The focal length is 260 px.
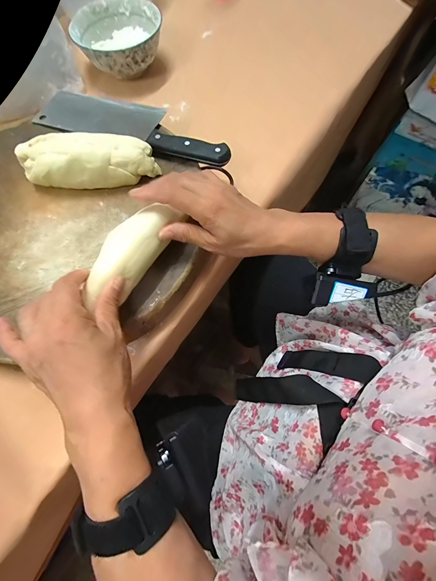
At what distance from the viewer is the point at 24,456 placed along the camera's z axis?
0.266 meters

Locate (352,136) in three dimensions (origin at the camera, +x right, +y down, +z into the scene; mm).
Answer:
(456, -524, 877)

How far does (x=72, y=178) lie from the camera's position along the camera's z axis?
1.010 feet

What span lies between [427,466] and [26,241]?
0.417 metres

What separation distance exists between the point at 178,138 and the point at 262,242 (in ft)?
0.623

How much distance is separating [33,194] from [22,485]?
32.7 centimetres

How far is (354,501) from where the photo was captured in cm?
16.0

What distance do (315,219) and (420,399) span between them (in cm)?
17.8

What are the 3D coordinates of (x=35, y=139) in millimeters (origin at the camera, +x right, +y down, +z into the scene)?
(-223, -185, 316)

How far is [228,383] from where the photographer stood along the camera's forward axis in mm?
963

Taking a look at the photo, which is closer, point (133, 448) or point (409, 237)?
point (133, 448)

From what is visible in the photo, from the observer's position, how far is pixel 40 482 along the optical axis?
0.857 feet

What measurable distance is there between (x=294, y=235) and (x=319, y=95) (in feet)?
1.071

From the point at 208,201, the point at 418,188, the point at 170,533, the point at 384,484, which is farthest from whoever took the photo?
the point at 418,188

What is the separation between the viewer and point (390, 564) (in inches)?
5.26

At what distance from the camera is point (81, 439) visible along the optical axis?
0.181m

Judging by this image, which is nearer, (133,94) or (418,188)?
(133,94)

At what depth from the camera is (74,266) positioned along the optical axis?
29.3cm

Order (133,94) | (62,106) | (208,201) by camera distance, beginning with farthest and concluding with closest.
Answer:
(133,94), (62,106), (208,201)

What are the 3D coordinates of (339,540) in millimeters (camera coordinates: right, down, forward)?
(72, 148, 152)

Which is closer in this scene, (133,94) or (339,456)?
(339,456)

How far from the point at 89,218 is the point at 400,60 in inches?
33.36

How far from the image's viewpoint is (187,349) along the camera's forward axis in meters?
0.958
